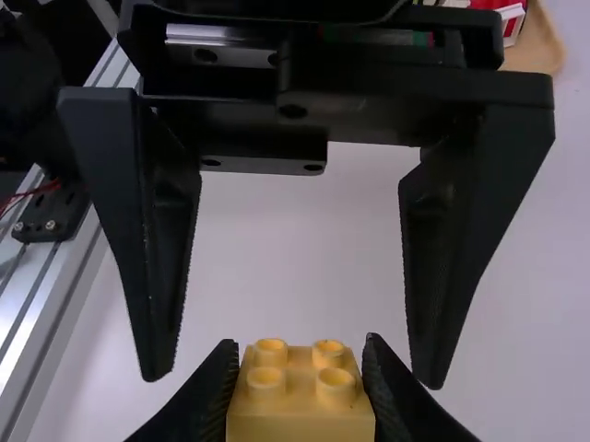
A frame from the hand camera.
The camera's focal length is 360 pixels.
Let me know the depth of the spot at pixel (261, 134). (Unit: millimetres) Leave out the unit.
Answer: 127
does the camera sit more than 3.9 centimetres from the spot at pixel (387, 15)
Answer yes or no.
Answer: yes
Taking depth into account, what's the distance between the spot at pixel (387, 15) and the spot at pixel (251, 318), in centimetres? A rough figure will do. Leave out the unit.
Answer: 26
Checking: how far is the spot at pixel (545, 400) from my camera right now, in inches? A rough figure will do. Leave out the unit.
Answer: 9
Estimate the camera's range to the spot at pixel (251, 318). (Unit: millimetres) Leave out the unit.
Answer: 305
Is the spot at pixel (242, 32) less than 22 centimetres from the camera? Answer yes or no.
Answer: yes
